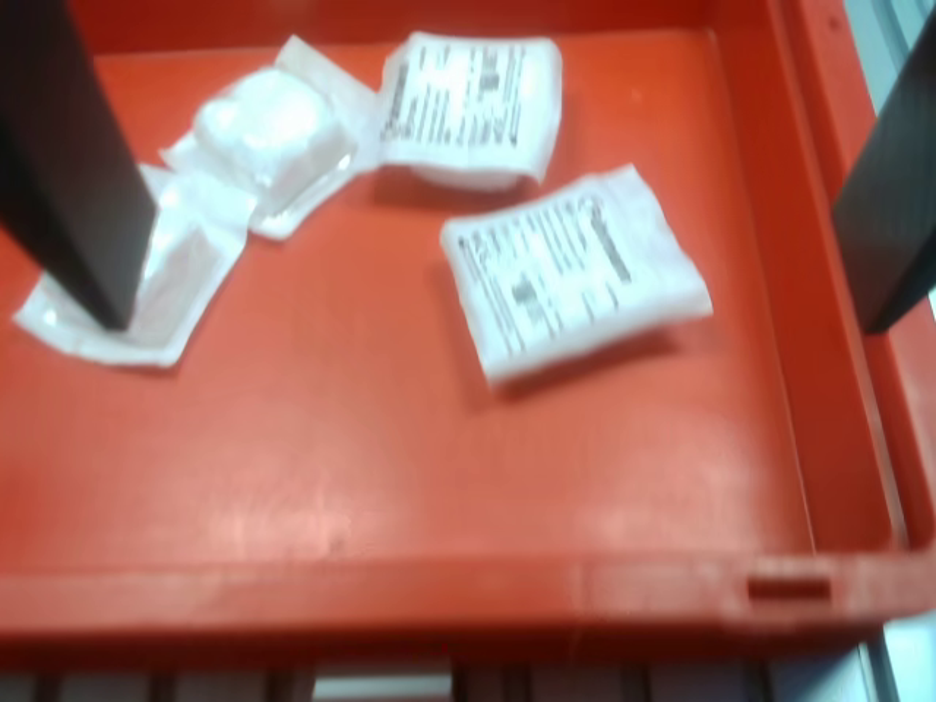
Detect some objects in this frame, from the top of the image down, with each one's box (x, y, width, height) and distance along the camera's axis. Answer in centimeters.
1. red plastic bin: [0, 0, 936, 665]; 33.3 cm
2. white medical package: [374, 32, 188, 158]; 36.7 cm
3. white medical package: [162, 37, 214, 203]; 37.2 cm
4. white medical package: [442, 165, 270, 220]; 33.5 cm
5. white medical package: [15, 165, 237, 202]; 36.0 cm

